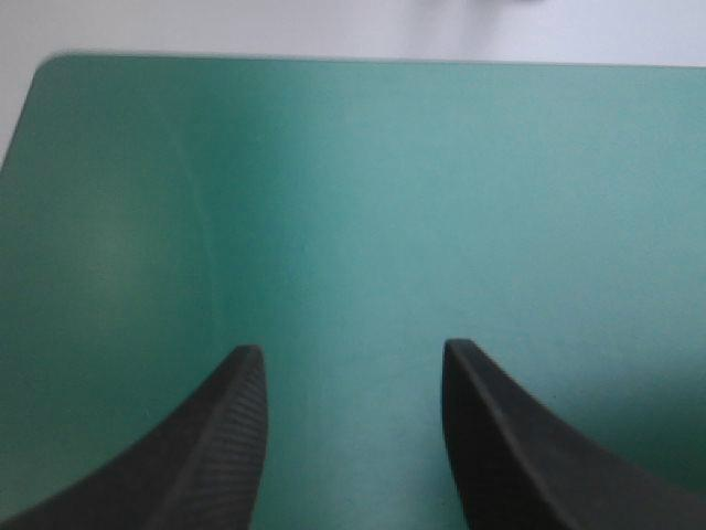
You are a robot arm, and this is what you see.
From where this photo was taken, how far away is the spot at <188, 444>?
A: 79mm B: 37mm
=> A
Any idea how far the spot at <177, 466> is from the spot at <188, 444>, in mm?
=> 6mm
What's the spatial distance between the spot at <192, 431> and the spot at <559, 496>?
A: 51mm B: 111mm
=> A
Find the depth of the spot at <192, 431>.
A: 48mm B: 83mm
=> B
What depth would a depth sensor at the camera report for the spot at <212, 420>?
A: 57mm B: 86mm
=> B
